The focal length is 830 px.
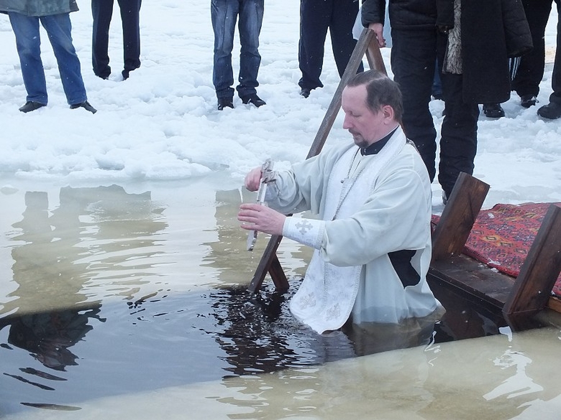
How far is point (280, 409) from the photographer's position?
114 inches

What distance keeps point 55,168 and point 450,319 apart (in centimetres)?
373

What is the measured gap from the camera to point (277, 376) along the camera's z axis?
3.18 m

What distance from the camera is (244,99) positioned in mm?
8266

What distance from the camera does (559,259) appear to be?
3852mm

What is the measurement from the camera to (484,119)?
26.5ft

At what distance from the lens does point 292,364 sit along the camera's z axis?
329cm

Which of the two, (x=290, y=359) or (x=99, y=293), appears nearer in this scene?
(x=290, y=359)

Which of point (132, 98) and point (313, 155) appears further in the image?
point (132, 98)

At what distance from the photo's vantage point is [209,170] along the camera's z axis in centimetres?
664

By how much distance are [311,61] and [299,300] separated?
501 centimetres

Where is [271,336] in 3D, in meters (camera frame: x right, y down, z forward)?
(-0.04, 0.55, 3.57)

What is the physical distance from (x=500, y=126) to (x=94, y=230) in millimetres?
4338

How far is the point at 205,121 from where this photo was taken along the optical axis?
7691mm

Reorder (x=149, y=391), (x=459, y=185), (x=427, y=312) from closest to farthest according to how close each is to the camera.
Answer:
(x=149, y=391), (x=427, y=312), (x=459, y=185)

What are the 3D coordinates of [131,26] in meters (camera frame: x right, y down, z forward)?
(-1.60, -1.98, 8.94)

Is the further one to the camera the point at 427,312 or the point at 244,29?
the point at 244,29

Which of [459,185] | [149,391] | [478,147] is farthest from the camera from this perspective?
[478,147]

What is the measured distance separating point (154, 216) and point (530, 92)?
452 centimetres

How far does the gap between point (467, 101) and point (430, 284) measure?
1.26 meters

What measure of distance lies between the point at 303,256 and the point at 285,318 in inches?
38.3

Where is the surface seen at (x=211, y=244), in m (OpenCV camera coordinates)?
(-0.40, 0.20, 4.85)

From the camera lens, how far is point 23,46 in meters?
7.62
